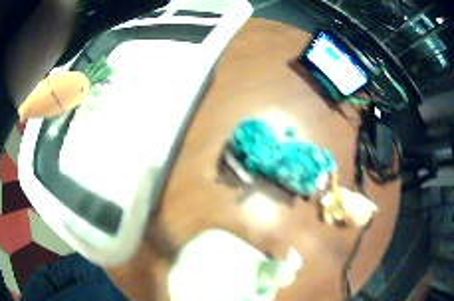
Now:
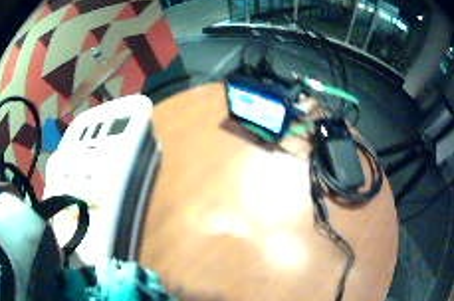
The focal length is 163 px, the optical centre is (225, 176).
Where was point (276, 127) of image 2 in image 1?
[347, 91]
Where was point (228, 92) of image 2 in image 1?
[316, 39]
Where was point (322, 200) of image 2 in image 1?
[362, 167]
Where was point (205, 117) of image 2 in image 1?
[270, 49]
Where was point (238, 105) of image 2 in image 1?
[319, 55]
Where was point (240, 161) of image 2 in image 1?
[305, 105]
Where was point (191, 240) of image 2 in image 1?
hidden
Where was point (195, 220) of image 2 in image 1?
hidden
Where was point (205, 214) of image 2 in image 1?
hidden
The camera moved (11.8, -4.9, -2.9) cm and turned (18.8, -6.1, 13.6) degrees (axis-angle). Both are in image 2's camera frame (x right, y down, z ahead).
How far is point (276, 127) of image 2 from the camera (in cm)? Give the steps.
Match in image 1: (347, 91)
Lens distortion: too large to triangulate
Depth ≈ 26.1 cm
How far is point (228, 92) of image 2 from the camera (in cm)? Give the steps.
Match in image 1: (316, 39)
Lens distortion: too large to triangulate
Depth ≈ 25.8 cm
